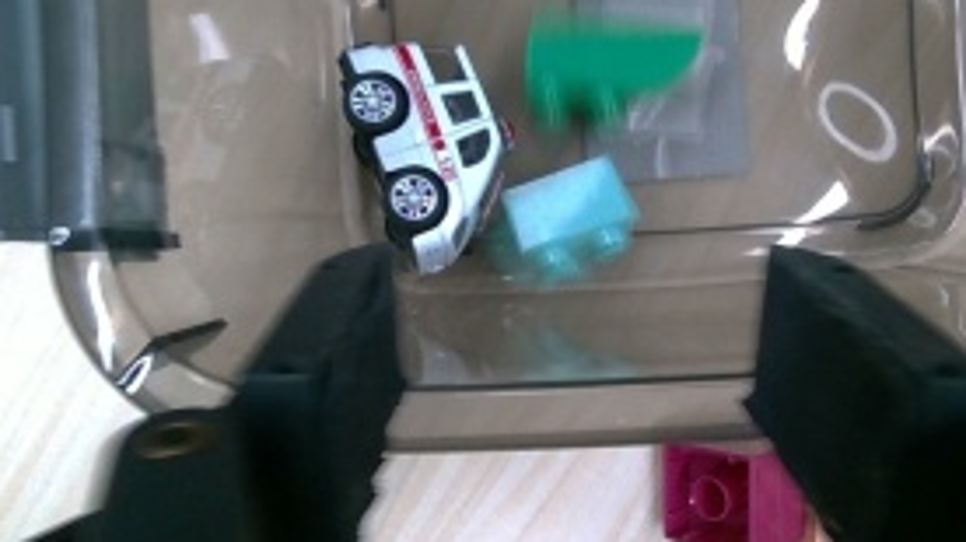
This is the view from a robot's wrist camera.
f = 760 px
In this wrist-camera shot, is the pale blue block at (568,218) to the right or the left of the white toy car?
Right

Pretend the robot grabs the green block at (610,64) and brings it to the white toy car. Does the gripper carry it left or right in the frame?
Left

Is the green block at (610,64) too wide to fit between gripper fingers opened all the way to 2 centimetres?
Yes

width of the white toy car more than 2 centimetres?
Yes

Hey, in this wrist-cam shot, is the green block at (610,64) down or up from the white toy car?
Up

